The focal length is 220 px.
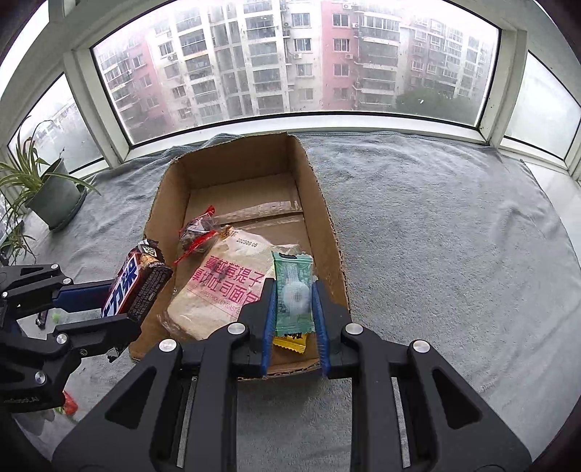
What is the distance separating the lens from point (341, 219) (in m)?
0.25

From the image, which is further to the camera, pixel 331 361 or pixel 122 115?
pixel 122 115

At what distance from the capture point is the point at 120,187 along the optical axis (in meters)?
0.34

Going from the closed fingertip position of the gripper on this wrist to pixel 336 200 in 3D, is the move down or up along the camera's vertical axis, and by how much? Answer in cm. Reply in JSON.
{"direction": "up", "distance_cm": 7.3}

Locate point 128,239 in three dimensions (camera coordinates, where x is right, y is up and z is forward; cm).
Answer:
(-23.7, -1.3, 26.2)

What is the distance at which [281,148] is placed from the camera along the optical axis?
0.909ft

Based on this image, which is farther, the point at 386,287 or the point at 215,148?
the point at 215,148

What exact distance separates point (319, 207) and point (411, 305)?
13.0cm

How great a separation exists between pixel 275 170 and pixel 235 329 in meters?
0.25

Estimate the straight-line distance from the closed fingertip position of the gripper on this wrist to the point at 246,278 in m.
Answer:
0.05

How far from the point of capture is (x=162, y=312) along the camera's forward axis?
0.18 metres

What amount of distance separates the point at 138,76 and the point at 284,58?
0.932 ft

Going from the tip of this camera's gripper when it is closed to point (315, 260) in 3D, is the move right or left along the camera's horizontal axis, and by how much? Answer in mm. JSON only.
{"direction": "right", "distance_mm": 22}

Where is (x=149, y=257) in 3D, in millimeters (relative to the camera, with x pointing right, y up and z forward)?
(-77, -15, 104)

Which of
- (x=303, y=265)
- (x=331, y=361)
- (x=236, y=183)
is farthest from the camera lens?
(x=236, y=183)

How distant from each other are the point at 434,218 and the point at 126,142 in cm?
60.6

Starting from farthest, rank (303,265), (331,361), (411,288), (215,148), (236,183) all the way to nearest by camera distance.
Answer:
(236,183)
(215,148)
(411,288)
(303,265)
(331,361)

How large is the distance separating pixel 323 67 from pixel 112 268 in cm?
45.7

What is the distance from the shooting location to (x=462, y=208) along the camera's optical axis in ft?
0.81

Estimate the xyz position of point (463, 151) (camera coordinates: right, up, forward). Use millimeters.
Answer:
(346, 161, 333)

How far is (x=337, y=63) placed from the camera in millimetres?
301

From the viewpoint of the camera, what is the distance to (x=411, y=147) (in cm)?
33.7

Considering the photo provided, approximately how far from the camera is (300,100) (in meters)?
0.36

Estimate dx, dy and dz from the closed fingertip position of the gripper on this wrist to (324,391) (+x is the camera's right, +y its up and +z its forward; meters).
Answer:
(0.026, -0.095, 0.018)

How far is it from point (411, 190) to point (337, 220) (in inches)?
4.81

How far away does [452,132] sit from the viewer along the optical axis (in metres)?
0.35
